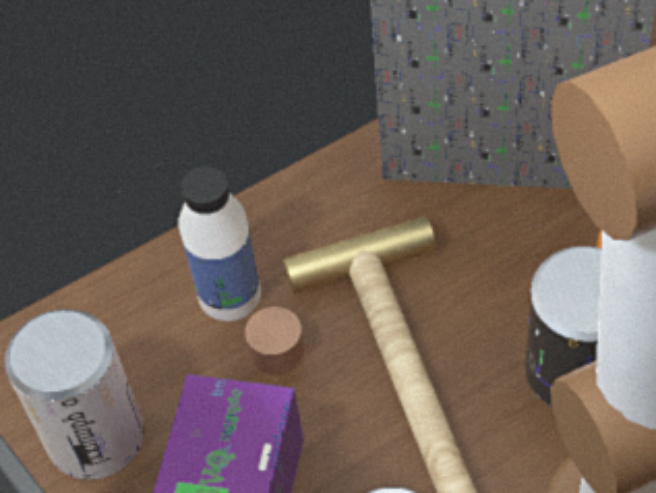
the cylinder at pixel column 274, row 340 distance from viewpoint (m): 1.072
the can at pixel column 75, row 392 depth estimate (m): 0.956
the surface at column 429, row 102 range from camera (m): 1.096
